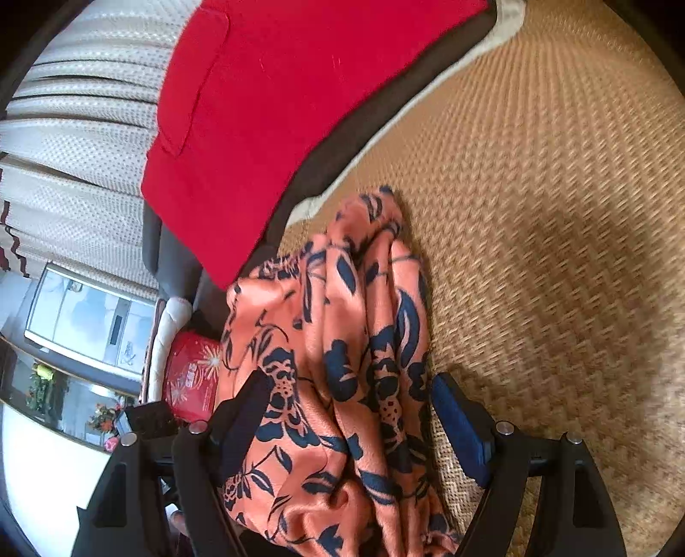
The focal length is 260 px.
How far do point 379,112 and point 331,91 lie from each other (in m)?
0.072

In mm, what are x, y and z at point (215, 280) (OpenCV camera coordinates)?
(-348, -52, 640)

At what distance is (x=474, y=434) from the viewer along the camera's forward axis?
0.236ft

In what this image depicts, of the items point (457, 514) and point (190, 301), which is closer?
point (457, 514)

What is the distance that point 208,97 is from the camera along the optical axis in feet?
1.061

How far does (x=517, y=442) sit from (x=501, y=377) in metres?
0.044

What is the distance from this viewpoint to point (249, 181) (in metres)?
0.407

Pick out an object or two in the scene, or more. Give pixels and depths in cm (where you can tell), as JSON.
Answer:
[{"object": "red box", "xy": [190, 377], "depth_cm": 74.4}, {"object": "woven tan mat", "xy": [556, 214]}, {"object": "glass cabinet", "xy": [81, 317]}]

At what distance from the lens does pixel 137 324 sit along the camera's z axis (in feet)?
3.860

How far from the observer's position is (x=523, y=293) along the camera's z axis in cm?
10.3

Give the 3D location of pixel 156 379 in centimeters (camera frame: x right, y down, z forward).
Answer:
(-60.4, 25.2, 64.9)

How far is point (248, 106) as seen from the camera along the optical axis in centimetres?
31.3

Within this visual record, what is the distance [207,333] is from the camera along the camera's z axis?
84.3 centimetres

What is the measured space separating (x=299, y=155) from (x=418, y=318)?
1.046 feet

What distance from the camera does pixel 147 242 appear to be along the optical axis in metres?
0.738

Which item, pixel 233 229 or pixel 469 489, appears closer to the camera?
pixel 469 489

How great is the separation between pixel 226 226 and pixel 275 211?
0.489 ft

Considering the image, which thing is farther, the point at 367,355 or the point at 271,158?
the point at 271,158
